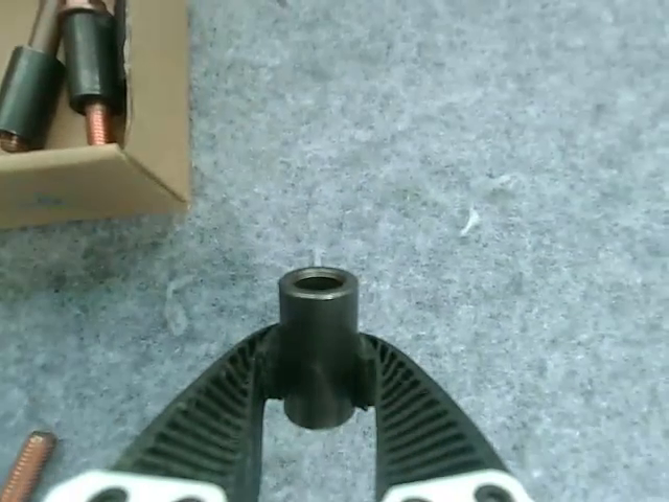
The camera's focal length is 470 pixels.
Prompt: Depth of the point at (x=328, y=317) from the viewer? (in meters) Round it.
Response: 0.11 m.

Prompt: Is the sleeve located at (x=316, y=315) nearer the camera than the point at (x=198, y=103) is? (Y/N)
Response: Y.

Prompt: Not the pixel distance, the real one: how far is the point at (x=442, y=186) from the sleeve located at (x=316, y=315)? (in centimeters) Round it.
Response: 9 cm.

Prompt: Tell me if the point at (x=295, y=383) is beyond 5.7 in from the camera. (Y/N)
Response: N.

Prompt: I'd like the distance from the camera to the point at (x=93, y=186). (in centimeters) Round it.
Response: 15 cm.

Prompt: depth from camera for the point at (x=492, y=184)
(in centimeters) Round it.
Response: 18 cm.

